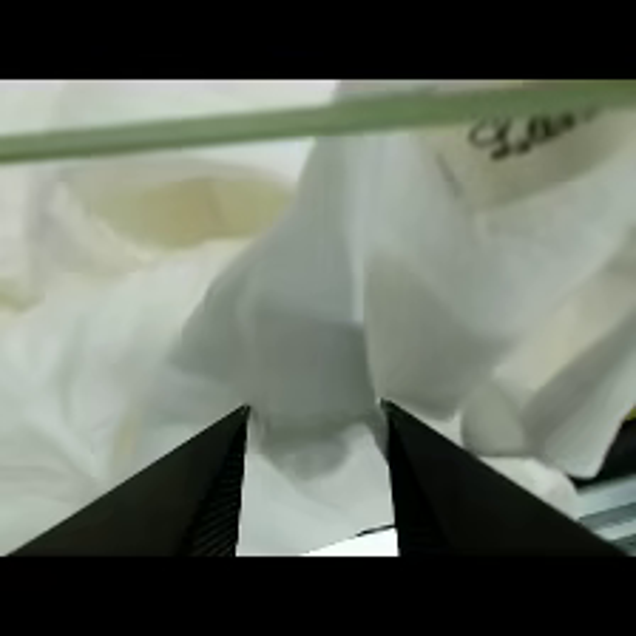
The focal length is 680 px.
Prompt: Is the point at (623,538) less than 14 centimeters away from where the picture was taken?
Response: No.

Prompt: Is the point at (623,523) less than 55 centimeters away from where the picture was taken?
Response: Yes.

Prompt: Taking depth into account, what's the distance between the point at (623,523) and the point at (623,538)?
Response: ~0.8 centimeters.

